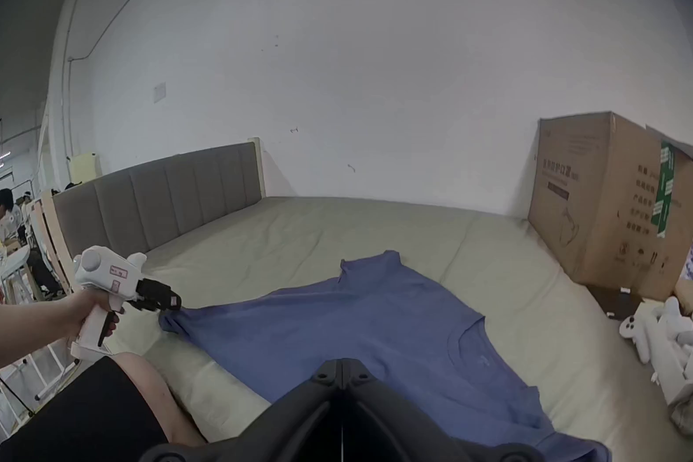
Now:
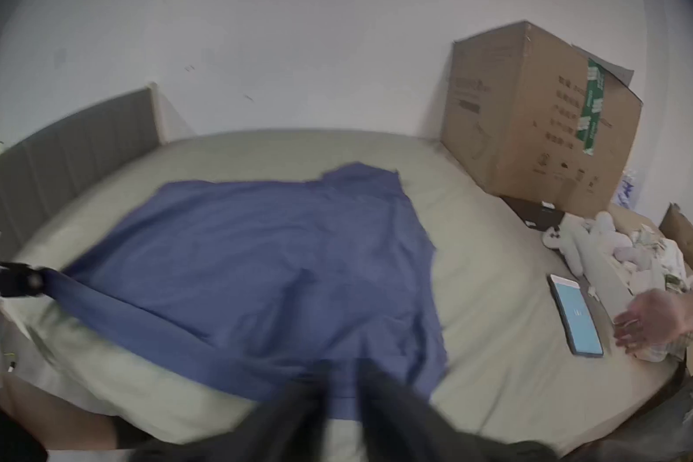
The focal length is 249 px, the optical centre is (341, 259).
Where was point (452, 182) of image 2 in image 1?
[544, 272]
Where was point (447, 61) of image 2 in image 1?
[534, 139]
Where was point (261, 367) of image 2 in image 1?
hidden
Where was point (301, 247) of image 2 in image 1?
[429, 340]
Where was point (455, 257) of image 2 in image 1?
[549, 353]
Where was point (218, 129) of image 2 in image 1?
[319, 193]
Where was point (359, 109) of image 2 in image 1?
[454, 187]
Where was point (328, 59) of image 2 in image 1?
[426, 137]
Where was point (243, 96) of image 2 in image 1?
[345, 165]
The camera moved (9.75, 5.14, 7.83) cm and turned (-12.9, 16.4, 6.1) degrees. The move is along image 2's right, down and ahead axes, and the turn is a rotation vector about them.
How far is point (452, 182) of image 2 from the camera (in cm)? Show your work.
Match in image 1: (544, 272)
Lens distortion: too large to triangulate
Depth by eye ≈ 62.5 cm
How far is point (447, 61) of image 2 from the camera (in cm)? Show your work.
Match in image 1: (534, 139)
Lens distortion: too large to triangulate
Depth by eye ≈ 81.9 cm
